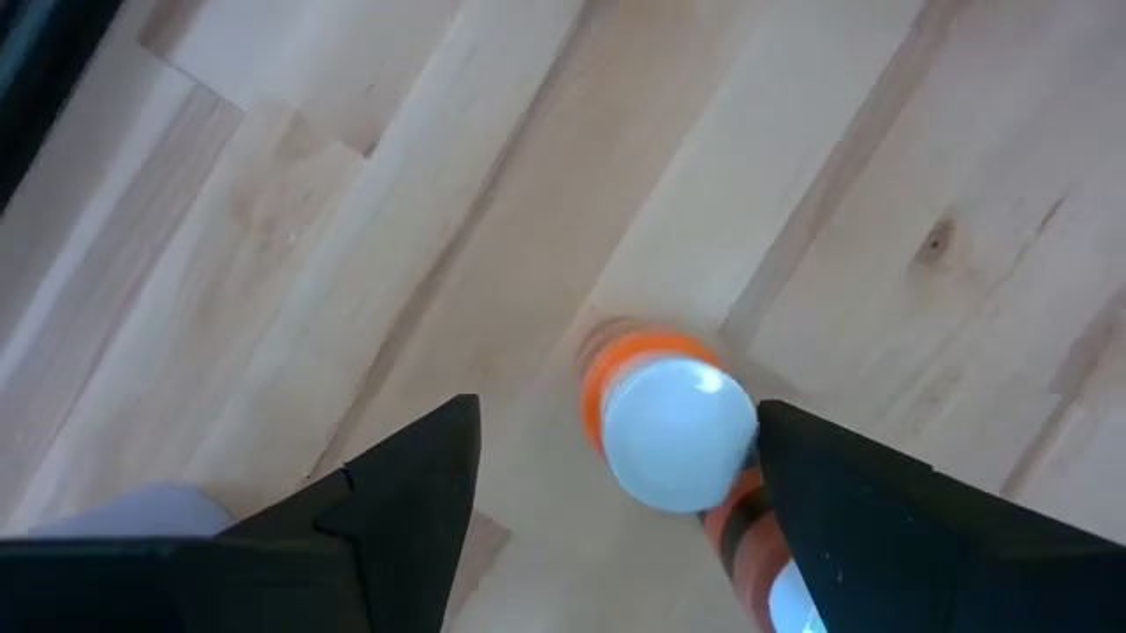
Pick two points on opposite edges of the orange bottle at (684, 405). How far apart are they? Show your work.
Actual size ≈ 2.6 cm
Opposite edges: (607, 464), (728, 373)
Apparent size = √((728 - 607)² + (464 - 373)²) = 151 px
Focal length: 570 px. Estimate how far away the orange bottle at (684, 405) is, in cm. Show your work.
Distance from the camera = focal length · actual size / apparent size = 570 · 2.6 / 151 = 9.8 cm
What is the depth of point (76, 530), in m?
0.174
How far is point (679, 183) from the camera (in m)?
0.192
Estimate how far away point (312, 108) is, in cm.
19.0
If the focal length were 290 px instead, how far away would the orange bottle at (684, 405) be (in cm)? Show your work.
Distance from the camera = focal length · actual size / apparent size = 290 · 2.6 / 151 = 5.0 cm
